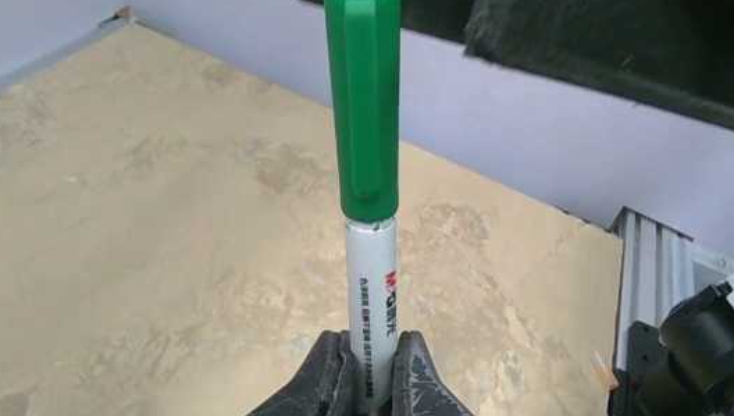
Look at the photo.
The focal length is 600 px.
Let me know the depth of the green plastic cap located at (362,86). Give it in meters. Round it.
The camera is 0.09 m from the green plastic cap located at (362,86).

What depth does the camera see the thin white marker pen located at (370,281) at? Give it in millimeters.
118 mm.

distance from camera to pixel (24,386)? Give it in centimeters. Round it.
Close to 44 cm.

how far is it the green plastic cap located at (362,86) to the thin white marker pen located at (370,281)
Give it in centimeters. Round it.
It's about 4 cm.

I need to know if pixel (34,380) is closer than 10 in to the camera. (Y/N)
N

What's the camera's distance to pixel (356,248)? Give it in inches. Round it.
Maybe 5 in.

